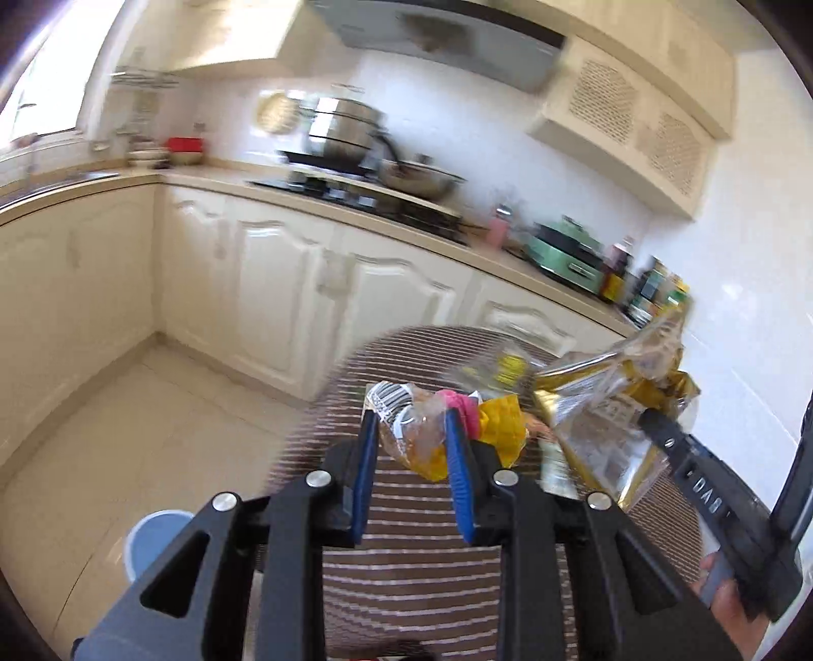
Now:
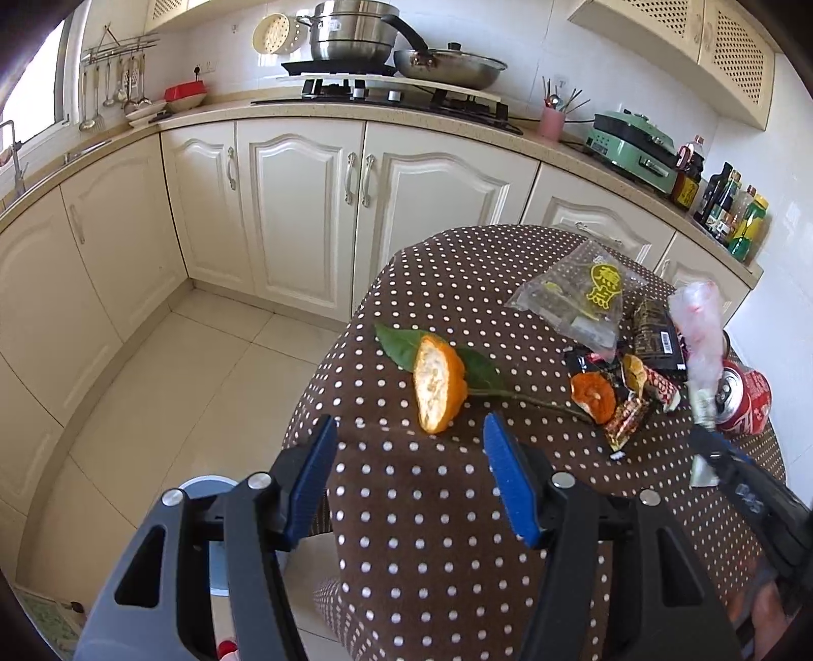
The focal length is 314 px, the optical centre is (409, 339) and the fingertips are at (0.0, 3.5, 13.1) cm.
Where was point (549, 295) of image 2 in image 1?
[466, 376]
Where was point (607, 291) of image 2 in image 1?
[512, 373]
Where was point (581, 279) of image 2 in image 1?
[494, 366]
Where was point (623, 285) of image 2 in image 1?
[526, 369]
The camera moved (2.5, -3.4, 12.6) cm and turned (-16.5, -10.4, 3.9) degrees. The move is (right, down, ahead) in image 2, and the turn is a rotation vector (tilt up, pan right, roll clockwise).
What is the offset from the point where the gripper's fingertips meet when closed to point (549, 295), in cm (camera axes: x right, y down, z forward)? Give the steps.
In image 1: (466, 376)
Lens distortion: too large to triangulate
Depth by eye ≈ 22.0 cm
Right of the camera ≈ 10.6 cm
Down from the camera ≈ -3.4 cm
From the fingertips = (right, down, depth) − fingertips = (10.6, -3.4, 22.0) − (0.0, 3.5, 13.1) = (10.6, -6.9, 8.9) cm
Is that point where the fingertips would close? no
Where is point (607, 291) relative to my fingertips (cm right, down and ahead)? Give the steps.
In image 1: (512, 373)
Lens distortion: too large to triangulate
Depth by eye ≈ 25.1 cm
Right of the camera ≈ 18.8 cm
Down from the camera ≈ -4.6 cm
From the fingertips = (right, down, depth) − fingertips = (18.8, -4.6, 25.1) − (0.0, 3.5, 13.1) = (18.8, -8.1, 12.0) cm
Is that point where the fingertips would close? no
